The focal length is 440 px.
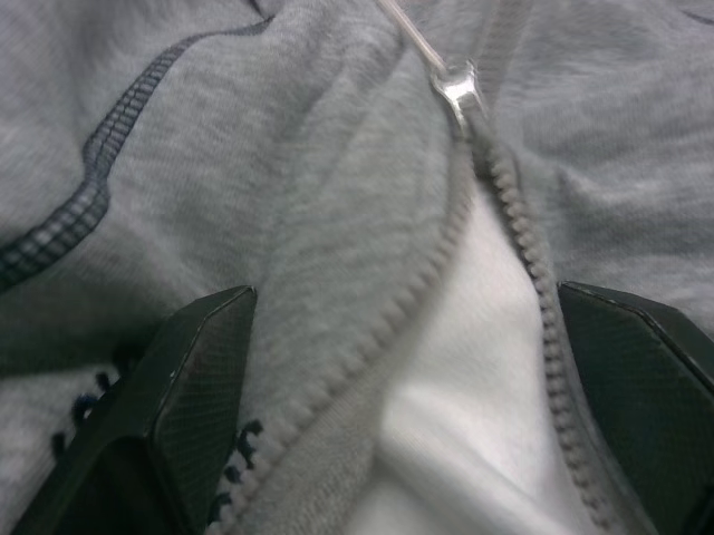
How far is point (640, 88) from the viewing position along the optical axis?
0.344 feet

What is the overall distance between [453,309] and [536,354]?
0.068 ft

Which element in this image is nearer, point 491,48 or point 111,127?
point 111,127

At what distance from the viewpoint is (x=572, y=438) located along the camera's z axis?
3.31 inches

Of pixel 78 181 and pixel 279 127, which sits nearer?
pixel 78 181

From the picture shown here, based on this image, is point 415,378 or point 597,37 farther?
point 597,37

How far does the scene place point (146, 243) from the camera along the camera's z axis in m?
0.079

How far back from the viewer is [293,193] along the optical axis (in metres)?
0.096

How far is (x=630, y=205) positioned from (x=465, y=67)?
0.053 meters

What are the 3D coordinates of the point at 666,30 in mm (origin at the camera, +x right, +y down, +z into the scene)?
(80, -62, 112)

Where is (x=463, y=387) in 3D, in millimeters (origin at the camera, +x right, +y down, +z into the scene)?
(20, 23, 84)

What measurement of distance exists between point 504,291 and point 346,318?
0.036 metres

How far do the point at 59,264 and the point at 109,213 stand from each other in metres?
0.012

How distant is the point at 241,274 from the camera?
94mm

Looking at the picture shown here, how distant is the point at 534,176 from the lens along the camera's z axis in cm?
10.4

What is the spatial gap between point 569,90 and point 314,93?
65mm

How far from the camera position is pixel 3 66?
0.064 m

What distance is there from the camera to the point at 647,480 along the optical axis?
0.071m

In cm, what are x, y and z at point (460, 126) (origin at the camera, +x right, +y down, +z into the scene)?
(2.5, -3.5, 10.6)

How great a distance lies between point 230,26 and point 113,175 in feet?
0.145

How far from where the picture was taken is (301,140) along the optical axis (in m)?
0.100
